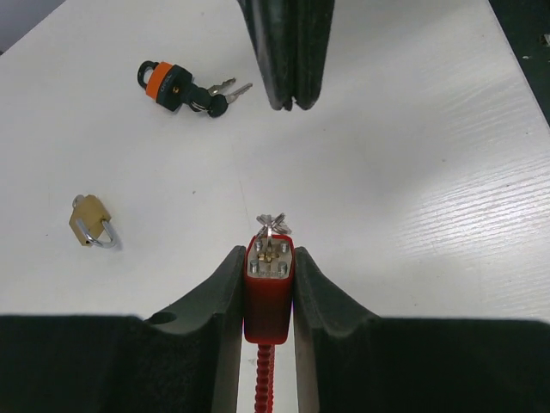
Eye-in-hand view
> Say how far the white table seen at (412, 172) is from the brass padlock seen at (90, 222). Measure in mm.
Approximately 348mm.
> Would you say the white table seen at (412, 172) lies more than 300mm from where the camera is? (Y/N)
N.
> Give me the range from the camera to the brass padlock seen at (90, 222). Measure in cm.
Approximately 38.5cm.
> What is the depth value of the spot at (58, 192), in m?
Approximately 0.443m.
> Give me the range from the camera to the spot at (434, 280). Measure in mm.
Approximately 241mm.
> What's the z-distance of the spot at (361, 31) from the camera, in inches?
Approximately 11.4in.
